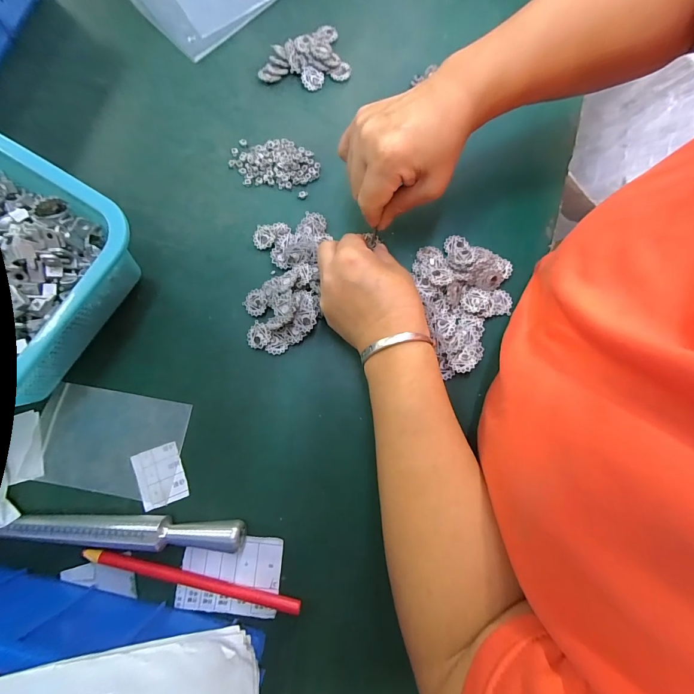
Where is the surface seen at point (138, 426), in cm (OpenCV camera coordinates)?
(-17.5, 6.7, 28.0)

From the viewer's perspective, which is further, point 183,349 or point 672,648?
point 183,349

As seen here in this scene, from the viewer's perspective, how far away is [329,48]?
355mm

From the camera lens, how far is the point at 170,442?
0.914 ft

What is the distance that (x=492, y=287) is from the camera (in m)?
0.303

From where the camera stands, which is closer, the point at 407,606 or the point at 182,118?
the point at 407,606

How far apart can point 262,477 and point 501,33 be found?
0.374m

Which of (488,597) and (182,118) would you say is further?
(182,118)

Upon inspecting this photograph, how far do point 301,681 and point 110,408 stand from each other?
0.255 m

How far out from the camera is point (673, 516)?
10.5 cm

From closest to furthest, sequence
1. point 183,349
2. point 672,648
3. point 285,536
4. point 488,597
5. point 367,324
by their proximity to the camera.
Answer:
point 672,648
point 488,597
point 367,324
point 285,536
point 183,349

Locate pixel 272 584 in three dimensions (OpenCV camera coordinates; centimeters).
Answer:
(-5.7, 18.1, 25.5)

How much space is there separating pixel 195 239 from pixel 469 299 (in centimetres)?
26.3

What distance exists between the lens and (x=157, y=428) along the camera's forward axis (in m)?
0.281

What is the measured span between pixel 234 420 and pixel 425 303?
19.3 cm

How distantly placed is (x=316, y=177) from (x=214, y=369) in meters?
0.211

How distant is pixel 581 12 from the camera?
21.4 cm

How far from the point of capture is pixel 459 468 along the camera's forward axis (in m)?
0.203

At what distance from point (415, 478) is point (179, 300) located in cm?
25.4

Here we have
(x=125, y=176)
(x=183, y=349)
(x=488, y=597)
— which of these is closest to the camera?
(x=488, y=597)

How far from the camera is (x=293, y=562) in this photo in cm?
26.1

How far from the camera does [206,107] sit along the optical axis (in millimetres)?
354

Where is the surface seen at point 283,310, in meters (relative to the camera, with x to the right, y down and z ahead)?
(-0.053, -0.031, 0.281)
